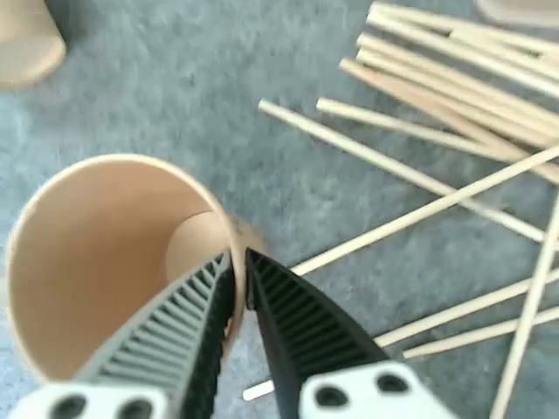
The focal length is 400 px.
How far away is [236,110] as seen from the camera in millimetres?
208

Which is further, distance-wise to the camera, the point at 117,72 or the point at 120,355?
the point at 117,72

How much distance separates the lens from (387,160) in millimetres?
199

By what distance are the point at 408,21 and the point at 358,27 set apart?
2.4cm

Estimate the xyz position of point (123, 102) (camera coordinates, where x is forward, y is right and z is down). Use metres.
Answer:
(0.214, -0.080, -0.056)

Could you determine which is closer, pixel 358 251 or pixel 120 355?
pixel 120 355

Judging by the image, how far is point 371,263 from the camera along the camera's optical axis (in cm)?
20.7

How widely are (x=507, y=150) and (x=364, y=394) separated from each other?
0.170 metres

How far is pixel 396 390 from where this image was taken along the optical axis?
0.248 ft

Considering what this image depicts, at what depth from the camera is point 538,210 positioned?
19.9 cm

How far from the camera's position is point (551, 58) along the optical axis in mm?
188

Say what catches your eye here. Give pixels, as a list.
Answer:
- cup (87, 253)

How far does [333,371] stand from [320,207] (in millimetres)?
130

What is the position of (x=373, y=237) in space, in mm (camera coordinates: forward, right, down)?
(203, 52, 16)

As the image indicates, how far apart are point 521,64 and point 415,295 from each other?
0.125m

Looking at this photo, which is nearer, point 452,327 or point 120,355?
point 120,355

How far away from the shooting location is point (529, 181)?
19.7 cm

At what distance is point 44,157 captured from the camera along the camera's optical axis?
0.726 ft
